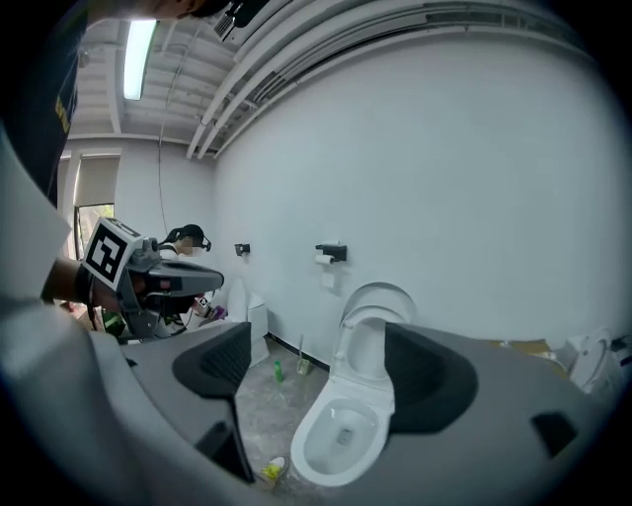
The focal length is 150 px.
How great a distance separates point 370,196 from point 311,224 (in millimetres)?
434

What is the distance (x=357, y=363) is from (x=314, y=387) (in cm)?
63.5

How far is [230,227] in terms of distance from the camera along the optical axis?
1821 millimetres

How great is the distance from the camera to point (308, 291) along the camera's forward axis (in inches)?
43.74

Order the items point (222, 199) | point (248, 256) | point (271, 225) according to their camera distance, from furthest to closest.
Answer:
point (222, 199) → point (248, 256) → point (271, 225)

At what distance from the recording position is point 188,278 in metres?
0.15

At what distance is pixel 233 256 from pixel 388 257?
1.85 m

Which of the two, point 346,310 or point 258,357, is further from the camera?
point 258,357

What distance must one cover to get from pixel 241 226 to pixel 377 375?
5.936ft

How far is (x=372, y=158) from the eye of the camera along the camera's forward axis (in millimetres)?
708

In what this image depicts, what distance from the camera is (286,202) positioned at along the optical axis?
3.713 feet

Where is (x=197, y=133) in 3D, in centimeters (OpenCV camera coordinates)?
(-144.7, -144.4, 126.1)

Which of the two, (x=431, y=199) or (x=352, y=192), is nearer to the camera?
(x=431, y=199)

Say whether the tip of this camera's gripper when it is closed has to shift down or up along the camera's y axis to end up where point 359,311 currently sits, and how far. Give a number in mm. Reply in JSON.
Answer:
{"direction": "down", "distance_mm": 229}

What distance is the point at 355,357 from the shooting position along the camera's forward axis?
0.65 metres

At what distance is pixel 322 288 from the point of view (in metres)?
1.03

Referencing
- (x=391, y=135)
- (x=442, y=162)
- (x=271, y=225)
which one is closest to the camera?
(x=442, y=162)

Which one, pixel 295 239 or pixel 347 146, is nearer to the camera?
pixel 347 146

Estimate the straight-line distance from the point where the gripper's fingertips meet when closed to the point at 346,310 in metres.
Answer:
0.64

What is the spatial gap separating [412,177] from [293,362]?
1684mm

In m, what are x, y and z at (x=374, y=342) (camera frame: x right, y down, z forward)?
(0.281, 0.432, 0.609)

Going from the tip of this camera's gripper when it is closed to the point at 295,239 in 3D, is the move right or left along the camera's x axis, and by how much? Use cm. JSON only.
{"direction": "left", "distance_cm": 14.0}

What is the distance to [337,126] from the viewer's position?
790mm

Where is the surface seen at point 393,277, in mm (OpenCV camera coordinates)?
(416, 141, 731)

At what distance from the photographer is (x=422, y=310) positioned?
0.65 meters

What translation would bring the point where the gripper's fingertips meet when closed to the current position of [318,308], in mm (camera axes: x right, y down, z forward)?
(32, 384, 967)

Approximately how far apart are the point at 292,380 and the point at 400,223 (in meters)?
1.40
